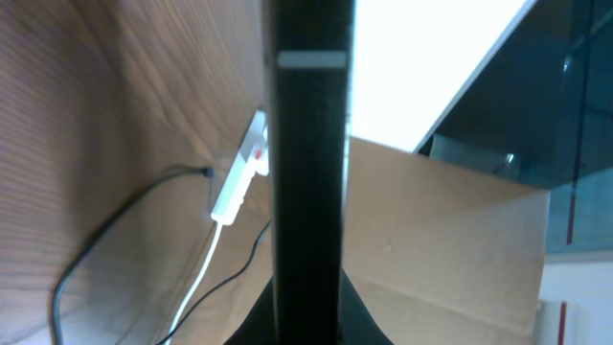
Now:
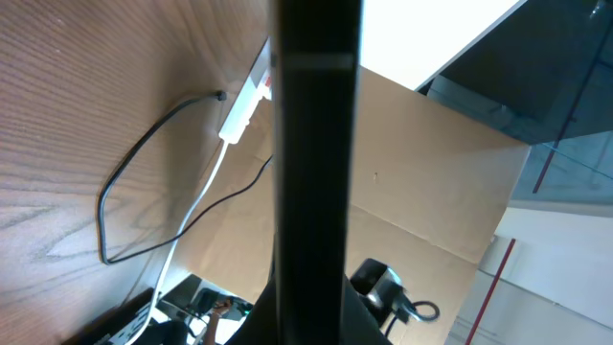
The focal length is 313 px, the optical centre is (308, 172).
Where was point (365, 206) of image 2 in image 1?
[382, 280]
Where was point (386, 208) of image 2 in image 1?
[408, 280]
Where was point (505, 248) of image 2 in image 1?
[557, 315]
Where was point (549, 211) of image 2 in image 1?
[592, 264]
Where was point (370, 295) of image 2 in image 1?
out of view
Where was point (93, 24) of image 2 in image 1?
[36, 88]
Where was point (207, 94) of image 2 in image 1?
[190, 170]
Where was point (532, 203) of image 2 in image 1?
[569, 257]
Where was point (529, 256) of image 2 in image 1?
[588, 322]
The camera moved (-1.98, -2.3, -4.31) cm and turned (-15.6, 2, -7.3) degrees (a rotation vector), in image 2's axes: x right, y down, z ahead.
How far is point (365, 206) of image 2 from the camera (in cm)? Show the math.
In image 1: (382, 280)
Lens distortion: small
Without the rotation = (382, 280) rotated by (15.6, -2, 7.3) degrees = (359, 198)
Parallax in y = 198 - 206 = -8 px, too small to triangulate
Depth by eye: about 95.6 cm
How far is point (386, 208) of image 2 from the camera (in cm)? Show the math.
In image 1: (408, 280)
Lens distortion: small
Without the rotation = (408, 280) rotated by (15.6, -2, 7.3) degrees = (382, 201)
Parallax in y = 201 - 208 = -7 px, too small to triangulate
Depth by eye: about 95.4 cm
